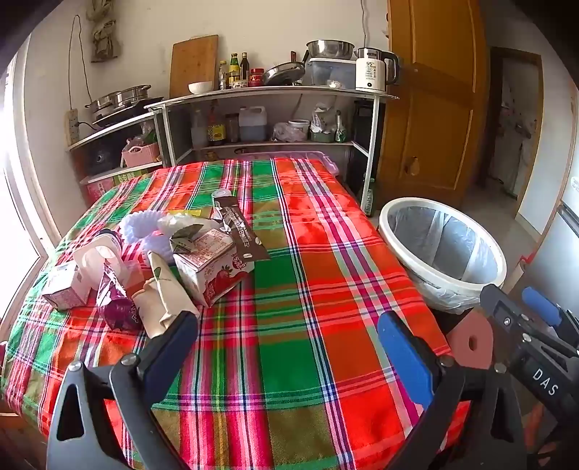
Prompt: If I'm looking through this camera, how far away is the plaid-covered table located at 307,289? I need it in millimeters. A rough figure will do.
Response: 214 mm

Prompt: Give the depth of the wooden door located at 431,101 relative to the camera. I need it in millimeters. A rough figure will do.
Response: 848 mm

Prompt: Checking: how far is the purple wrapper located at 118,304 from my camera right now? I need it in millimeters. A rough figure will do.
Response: 147 mm

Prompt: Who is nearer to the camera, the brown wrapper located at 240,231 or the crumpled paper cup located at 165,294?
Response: the crumpled paper cup

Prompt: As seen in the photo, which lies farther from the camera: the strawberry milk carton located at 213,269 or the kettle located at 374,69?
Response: the kettle

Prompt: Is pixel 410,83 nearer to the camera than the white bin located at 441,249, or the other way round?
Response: the white bin located at 441,249

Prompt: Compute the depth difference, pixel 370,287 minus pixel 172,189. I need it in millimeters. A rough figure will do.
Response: -192 mm

